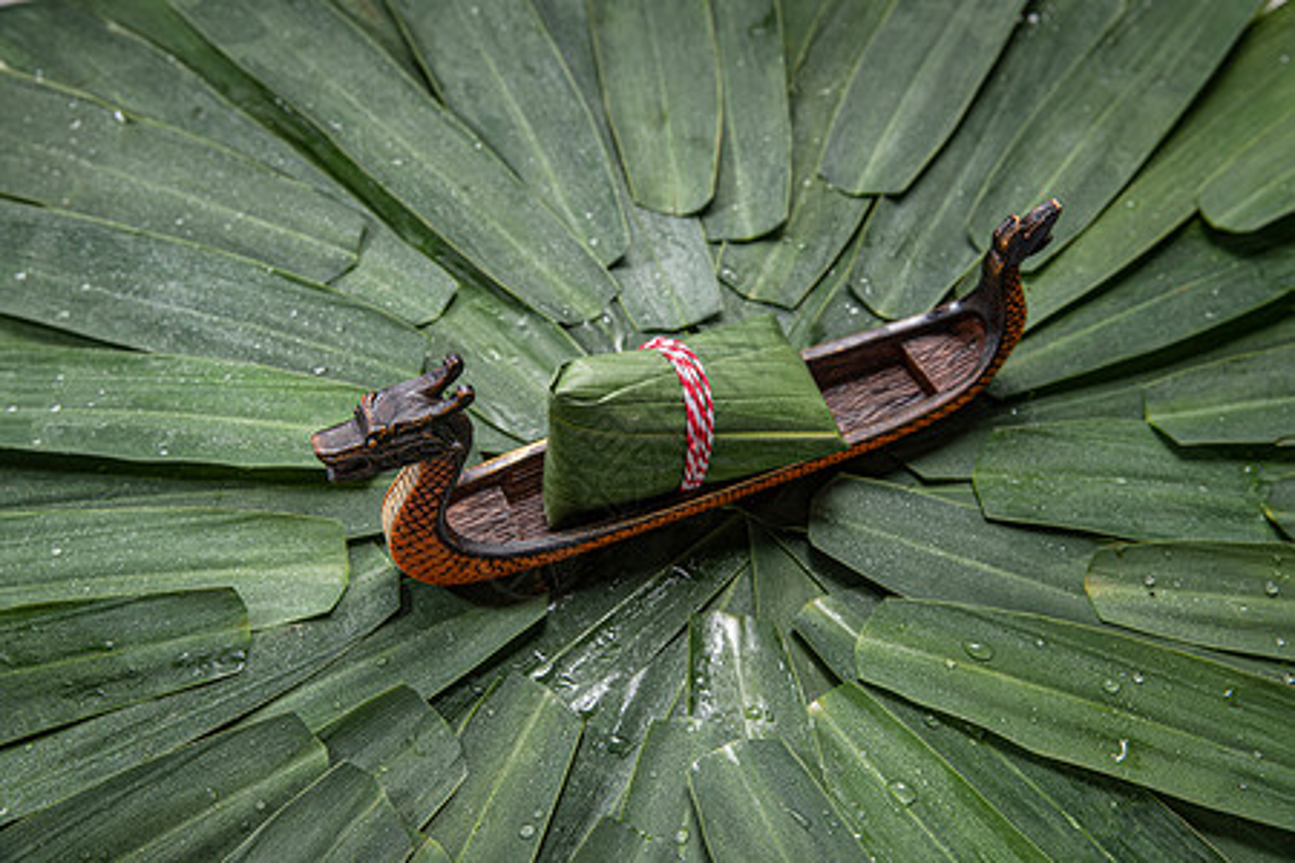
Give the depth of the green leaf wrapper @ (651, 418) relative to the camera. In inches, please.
Approximately 21.7 in.
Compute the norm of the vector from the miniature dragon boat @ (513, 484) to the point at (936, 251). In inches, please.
Around 7.6 in, point to point.
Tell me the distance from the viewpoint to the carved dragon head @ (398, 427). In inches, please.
Depth: 20.0 in.
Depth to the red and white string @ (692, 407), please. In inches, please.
It's roughly 22.0 in from the lens.
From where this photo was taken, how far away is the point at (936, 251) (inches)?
Close to 25.8 in.
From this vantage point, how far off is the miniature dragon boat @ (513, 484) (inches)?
The depth is 23.0 in.
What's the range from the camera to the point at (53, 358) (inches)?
Its depth is about 23.6 in.
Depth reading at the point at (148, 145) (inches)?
Looks like 25.7 in.
